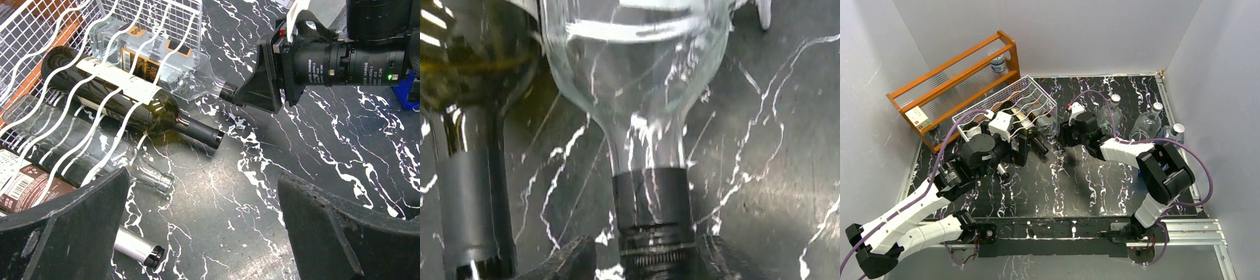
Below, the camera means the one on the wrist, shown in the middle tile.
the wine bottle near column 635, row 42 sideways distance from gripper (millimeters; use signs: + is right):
-4
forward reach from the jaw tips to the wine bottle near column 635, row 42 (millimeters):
61
